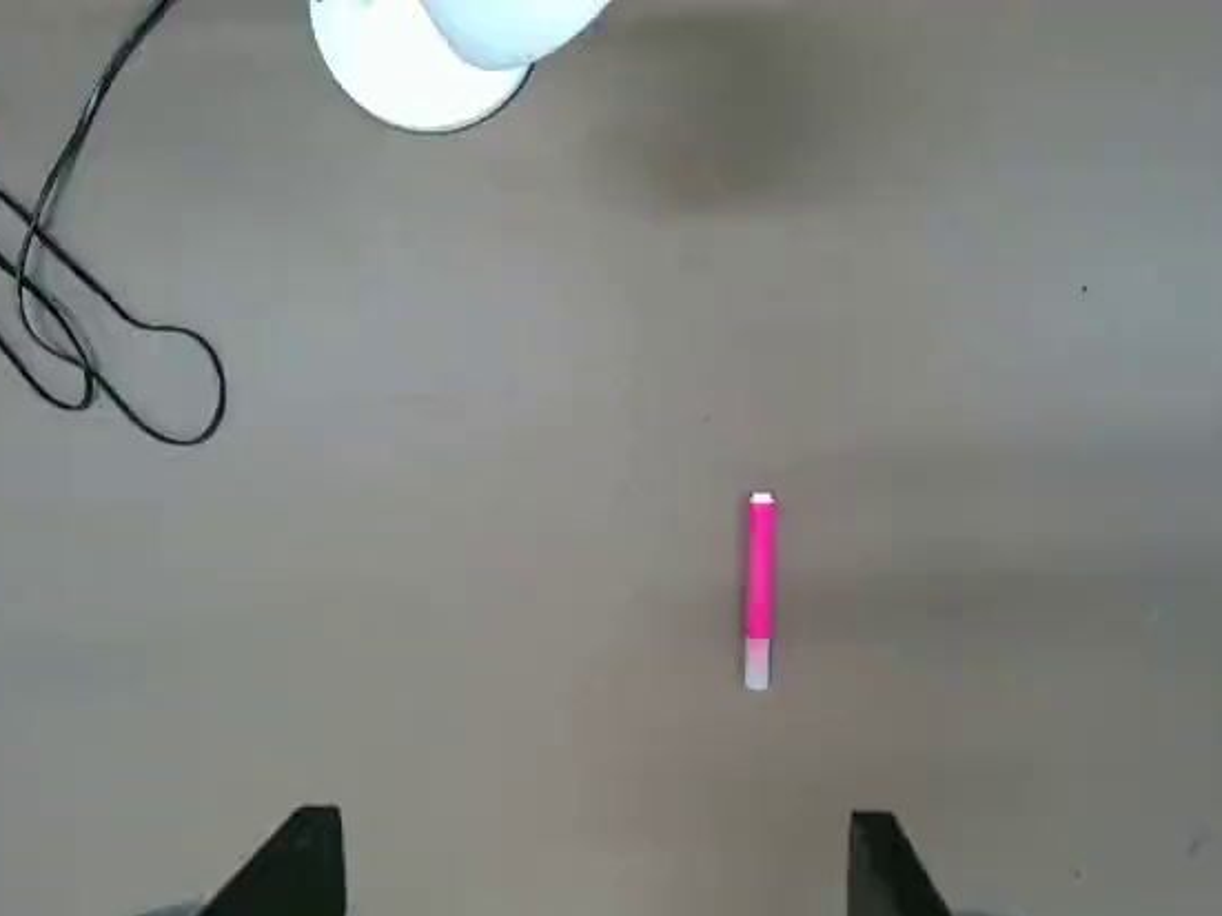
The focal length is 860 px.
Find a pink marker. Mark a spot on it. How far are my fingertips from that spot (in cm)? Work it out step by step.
Where the fingertips would meet: at (601, 823), depth ≈ 15.6 cm
Pink marker: at (764, 504), depth ≈ 56.4 cm
Forward = object depth - fingertip depth = 56.4 - 15.6 = 40.8 cm
Right of the fingertips ≈ 8.4 cm
Down from the fingertips ≈ -7.7 cm
Total distance = sqrt(forward^2 + right^2 + down^2) = sqrt(40.8^2 + 8.4^2 + (-7.7)^2) = 42.4 cm
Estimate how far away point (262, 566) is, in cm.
58.2
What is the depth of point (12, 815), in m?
0.61
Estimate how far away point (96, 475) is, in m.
0.57
